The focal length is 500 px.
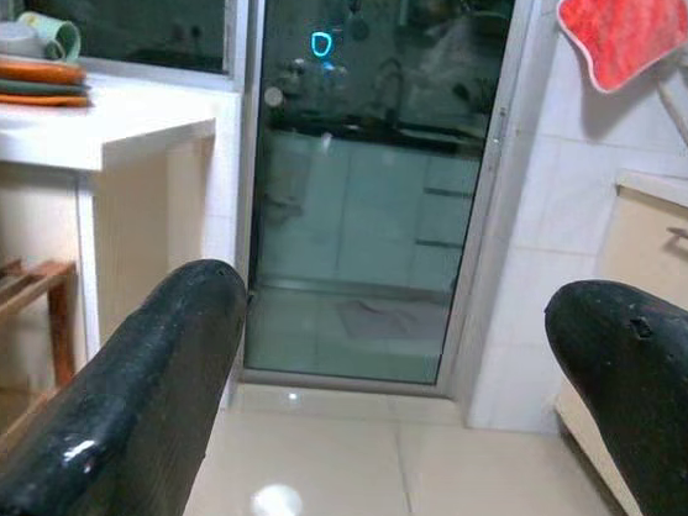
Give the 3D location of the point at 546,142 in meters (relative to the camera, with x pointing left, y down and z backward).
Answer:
(-0.419, -0.238, -1.026)

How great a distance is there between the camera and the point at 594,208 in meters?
1.049

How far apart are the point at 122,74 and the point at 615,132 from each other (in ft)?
3.316

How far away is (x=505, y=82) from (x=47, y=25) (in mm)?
885

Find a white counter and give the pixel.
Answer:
[93, 120]

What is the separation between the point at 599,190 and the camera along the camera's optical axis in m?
1.035

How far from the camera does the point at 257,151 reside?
118.0 centimetres

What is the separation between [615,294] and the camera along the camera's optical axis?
8.7 cm

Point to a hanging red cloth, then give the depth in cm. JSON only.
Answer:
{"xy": [623, 21], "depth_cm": 90.5}

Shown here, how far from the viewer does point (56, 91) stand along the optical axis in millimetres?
804

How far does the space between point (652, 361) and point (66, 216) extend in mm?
669

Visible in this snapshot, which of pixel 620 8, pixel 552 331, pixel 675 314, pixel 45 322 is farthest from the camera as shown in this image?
pixel 620 8

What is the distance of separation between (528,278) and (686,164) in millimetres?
384

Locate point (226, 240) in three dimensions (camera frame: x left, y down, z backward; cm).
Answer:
(26.2, -3.8, -113.6)

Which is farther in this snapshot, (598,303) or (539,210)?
(539,210)

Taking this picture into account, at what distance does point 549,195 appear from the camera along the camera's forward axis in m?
1.057

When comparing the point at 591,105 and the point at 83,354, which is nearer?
the point at 83,354

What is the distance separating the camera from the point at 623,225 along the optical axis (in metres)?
1.012

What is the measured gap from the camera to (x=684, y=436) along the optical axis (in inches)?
2.66
